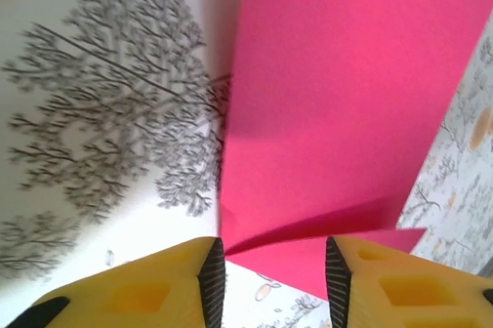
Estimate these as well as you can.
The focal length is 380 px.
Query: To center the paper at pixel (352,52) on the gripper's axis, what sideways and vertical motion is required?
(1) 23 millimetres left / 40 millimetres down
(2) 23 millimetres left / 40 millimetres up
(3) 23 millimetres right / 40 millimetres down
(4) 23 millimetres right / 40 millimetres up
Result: 4
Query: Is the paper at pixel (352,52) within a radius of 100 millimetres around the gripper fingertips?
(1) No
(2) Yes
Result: 2
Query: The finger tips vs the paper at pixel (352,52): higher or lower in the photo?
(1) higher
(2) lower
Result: 2
